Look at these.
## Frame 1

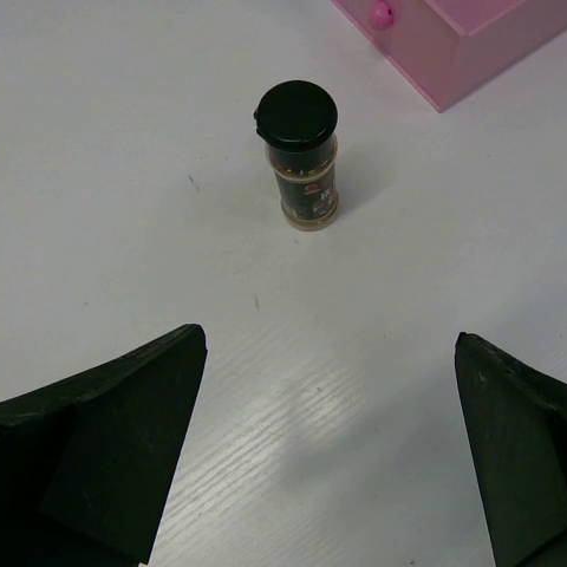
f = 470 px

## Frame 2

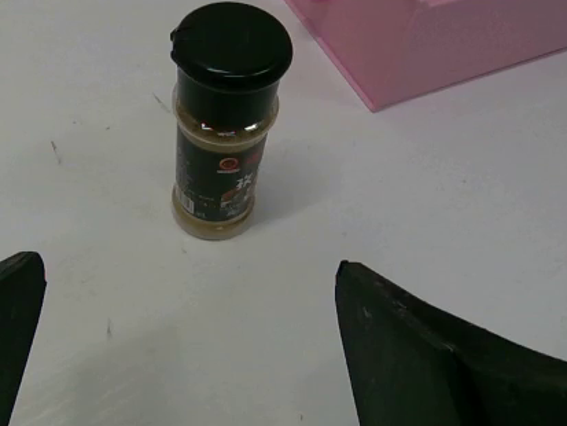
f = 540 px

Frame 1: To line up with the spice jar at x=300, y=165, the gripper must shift left.
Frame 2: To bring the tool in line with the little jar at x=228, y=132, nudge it right.
